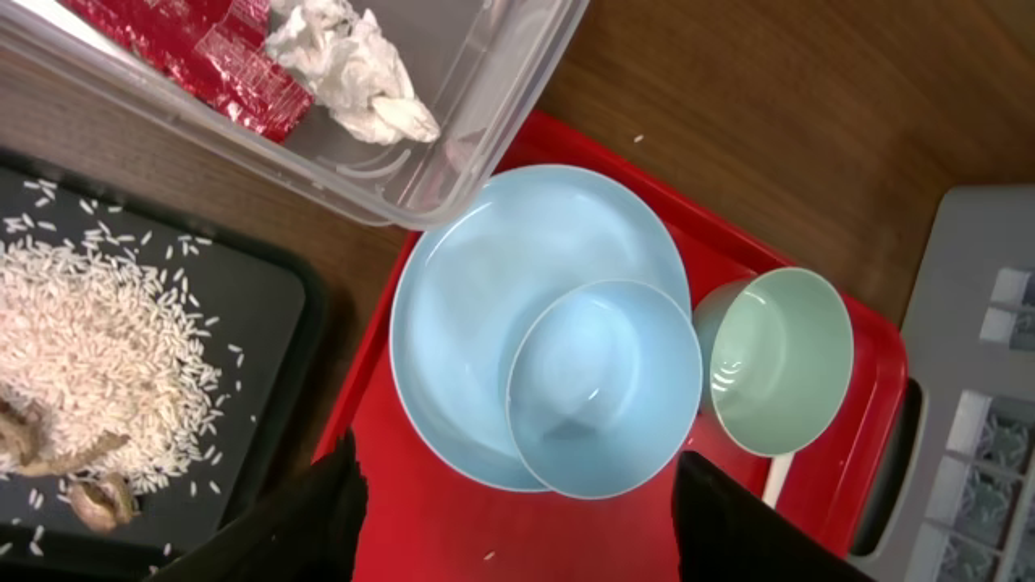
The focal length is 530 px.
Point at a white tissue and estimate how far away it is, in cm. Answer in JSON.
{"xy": [358, 59], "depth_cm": 22.7}
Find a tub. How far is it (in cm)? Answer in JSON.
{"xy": [484, 120], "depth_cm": 21.2}
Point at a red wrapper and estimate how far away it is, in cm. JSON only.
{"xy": [178, 39], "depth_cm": 21.6}
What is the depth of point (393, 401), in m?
0.286
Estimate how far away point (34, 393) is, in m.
0.222
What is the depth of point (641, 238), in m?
0.316
